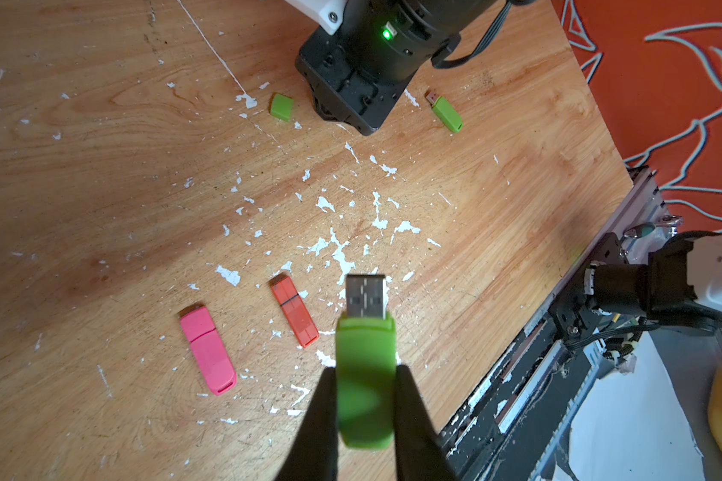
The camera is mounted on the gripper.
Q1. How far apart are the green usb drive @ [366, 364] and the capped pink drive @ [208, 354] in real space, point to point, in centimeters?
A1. About 17.5 centimeters

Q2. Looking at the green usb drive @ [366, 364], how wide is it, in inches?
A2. About 0.7 inches

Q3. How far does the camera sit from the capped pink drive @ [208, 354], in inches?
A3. About 8.1 inches

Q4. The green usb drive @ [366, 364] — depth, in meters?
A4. About 0.085 meters

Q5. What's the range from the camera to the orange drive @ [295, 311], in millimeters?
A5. About 236 millimeters

